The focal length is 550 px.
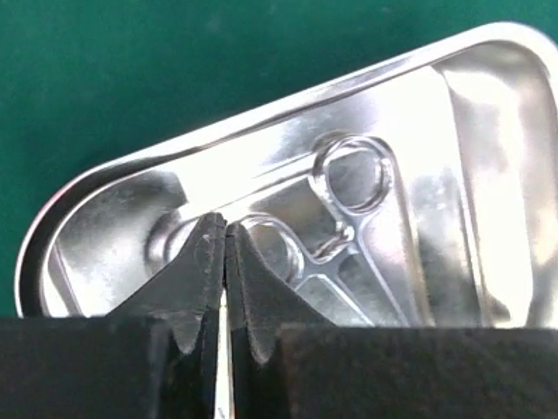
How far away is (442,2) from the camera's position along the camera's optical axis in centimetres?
18.8

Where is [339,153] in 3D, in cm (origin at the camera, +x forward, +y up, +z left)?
(18.4, 1.9, -2.0)

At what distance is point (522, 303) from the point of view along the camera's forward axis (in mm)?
227

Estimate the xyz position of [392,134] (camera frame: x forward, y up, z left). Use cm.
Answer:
(19.0, 2.6, -3.8)

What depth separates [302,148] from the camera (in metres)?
0.178

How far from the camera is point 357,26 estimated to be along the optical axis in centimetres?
17.7

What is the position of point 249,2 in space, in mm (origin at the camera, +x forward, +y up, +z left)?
(160, 62, 9)

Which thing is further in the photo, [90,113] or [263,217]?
[263,217]

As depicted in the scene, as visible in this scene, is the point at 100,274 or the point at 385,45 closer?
the point at 100,274

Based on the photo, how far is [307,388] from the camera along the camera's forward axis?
34 mm

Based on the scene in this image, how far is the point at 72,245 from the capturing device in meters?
0.157

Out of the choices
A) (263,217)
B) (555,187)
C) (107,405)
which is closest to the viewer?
(107,405)

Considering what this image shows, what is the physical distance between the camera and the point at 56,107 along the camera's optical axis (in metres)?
0.146

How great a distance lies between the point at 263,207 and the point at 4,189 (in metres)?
0.078

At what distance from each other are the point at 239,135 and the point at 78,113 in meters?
0.048

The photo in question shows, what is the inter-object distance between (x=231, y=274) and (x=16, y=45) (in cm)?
8.8

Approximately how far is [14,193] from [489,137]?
6.27 inches

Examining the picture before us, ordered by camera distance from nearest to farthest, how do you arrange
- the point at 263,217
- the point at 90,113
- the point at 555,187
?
the point at 90,113 → the point at 263,217 → the point at 555,187

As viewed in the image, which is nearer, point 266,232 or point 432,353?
point 432,353

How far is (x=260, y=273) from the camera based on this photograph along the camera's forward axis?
104 mm

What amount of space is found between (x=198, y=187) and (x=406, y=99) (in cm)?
7.8

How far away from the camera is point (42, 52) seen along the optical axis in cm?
14.0

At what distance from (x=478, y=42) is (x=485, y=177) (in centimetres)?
5.2
